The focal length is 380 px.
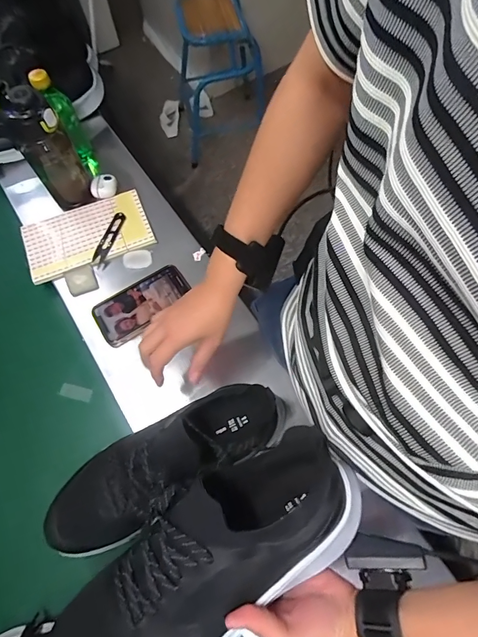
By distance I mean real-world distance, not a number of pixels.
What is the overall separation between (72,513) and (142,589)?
157mm

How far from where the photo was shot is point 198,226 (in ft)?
4.966

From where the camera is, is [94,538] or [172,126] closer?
[94,538]

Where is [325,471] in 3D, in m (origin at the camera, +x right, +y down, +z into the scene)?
(0.075, 0.132, 0.331)

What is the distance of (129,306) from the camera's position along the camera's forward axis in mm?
594

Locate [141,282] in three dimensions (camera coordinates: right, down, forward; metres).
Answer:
(-0.158, -0.059, 0.608)

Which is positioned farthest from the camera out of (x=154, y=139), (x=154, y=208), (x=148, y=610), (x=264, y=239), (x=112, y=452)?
(x=154, y=139)

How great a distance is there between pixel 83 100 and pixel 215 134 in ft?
3.189

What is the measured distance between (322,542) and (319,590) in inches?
2.18

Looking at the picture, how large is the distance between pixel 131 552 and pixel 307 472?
0.176m

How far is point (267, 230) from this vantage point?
1.303 ft

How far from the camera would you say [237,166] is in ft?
5.333

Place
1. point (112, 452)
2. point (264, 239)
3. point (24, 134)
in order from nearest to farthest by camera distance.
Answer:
point (264, 239) → point (112, 452) → point (24, 134)

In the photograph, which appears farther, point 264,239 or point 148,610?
point 264,239

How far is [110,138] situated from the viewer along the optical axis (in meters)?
0.826

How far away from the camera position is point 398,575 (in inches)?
13.55

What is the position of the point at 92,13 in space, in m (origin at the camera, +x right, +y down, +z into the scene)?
(-0.691, -1.440, 1.751)

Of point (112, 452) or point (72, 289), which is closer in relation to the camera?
point (112, 452)

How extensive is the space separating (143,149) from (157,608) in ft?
5.836

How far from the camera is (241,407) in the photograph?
506 millimetres

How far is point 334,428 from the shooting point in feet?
1.124

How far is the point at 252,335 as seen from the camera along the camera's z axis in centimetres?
72.0

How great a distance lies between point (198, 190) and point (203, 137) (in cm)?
22.5
